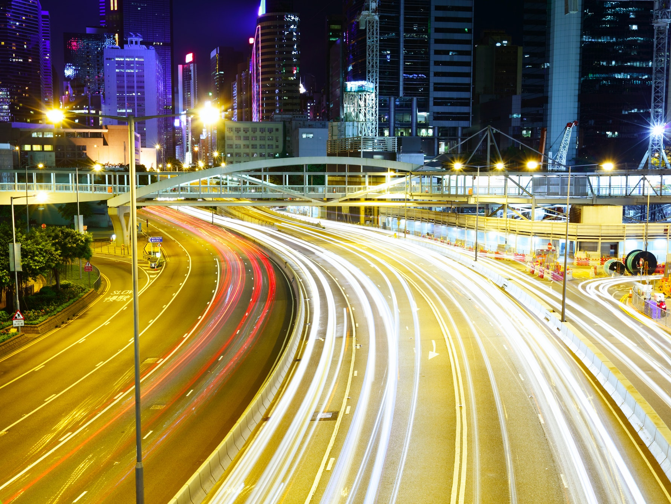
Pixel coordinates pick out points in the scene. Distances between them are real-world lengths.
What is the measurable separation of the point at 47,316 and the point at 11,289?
3.51 m

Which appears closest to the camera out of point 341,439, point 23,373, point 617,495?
point 617,495

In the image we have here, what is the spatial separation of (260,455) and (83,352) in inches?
685

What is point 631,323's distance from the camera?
35058mm

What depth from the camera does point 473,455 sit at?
18.8 m

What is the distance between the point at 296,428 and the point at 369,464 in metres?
3.66

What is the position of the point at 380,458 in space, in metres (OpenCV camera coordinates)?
(1.43, 6.50, 18.75)

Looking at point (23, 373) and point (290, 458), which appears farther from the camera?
point (23, 373)

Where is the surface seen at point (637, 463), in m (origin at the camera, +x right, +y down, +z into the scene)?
(9.21, 6.45, 18.12)

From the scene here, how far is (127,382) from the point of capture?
2742 centimetres

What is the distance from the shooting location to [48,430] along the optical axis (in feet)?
72.8

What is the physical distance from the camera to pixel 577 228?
196ft

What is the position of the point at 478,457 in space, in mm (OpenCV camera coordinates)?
(4500, 6440, 18662)

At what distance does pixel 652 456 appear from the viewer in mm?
18596

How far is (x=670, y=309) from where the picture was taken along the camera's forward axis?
3958 centimetres

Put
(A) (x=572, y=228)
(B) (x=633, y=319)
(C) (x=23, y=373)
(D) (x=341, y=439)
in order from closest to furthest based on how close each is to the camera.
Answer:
(D) (x=341, y=439)
(C) (x=23, y=373)
(B) (x=633, y=319)
(A) (x=572, y=228)

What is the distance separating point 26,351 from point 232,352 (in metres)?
11.7

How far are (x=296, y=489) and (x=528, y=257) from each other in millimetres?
49115

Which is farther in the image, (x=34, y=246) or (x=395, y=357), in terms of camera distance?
(x=34, y=246)

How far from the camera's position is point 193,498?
1618cm

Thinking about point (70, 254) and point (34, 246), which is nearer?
point (34, 246)

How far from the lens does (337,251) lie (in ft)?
218

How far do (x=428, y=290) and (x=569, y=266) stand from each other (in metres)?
19.7
